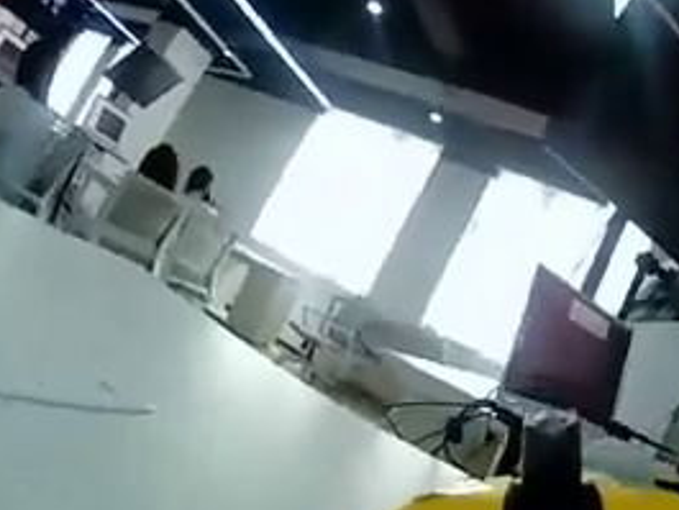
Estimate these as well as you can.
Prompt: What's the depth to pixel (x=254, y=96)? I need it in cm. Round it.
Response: That's 634 cm.

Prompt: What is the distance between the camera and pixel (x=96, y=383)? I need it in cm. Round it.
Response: The depth is 44 cm.

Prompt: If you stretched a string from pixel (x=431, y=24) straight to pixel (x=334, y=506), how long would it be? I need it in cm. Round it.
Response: About 376 cm apart.

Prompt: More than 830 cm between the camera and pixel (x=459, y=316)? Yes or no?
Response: No.

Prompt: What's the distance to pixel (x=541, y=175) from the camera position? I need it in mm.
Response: I'd say 4758 mm.

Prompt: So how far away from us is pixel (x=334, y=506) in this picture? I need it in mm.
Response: Approximately 438 mm.

